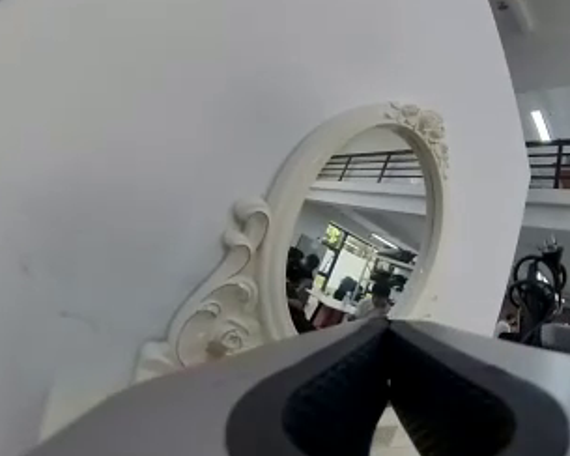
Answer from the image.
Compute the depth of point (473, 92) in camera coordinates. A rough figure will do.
82 centimetres
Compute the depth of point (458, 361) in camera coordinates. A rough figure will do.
7 centimetres
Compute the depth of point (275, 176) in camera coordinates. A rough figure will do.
54 centimetres
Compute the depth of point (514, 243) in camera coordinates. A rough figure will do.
114 centimetres
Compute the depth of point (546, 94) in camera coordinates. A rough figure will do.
329 centimetres
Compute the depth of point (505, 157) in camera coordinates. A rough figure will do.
100 centimetres
